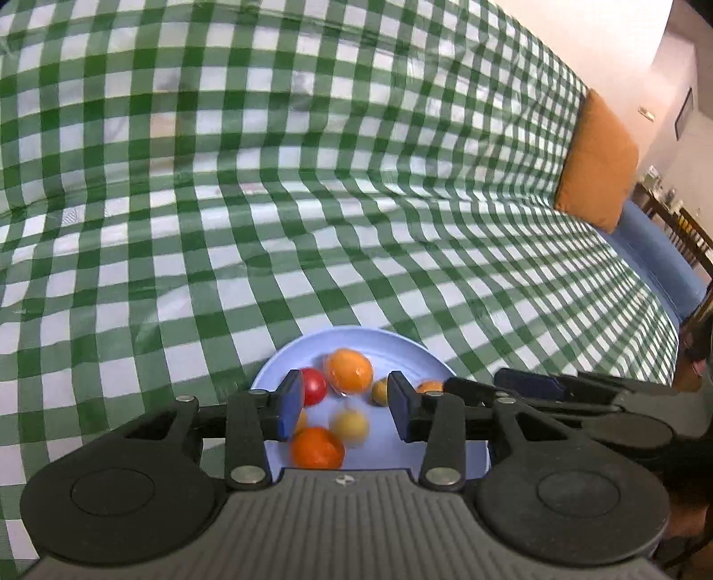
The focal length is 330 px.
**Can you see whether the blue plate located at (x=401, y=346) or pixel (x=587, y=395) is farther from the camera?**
blue plate located at (x=401, y=346)

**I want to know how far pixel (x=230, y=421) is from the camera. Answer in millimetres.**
79

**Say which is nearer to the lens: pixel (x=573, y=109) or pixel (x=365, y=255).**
pixel (x=365, y=255)

